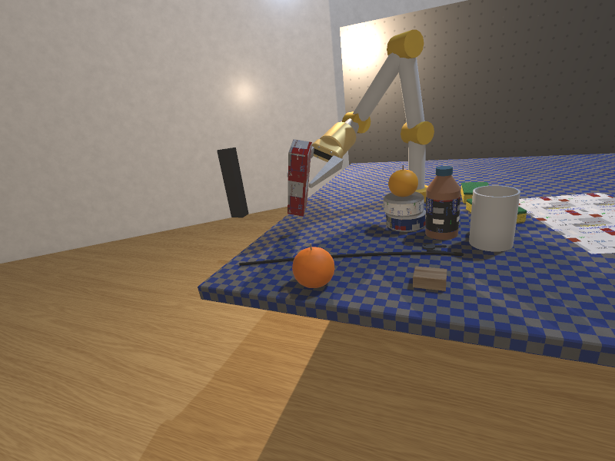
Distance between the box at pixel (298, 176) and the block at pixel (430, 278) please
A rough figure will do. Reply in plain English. approx 34 centimetres
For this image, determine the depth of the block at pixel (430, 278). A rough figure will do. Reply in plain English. The camera is 48 centimetres from the block at pixel (430, 278).
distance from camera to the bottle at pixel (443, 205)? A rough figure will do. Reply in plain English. Estimated at 61 centimetres.
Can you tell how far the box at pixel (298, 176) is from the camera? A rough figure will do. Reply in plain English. About 68 centimetres.
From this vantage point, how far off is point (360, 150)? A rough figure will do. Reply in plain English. That's 141 centimetres.
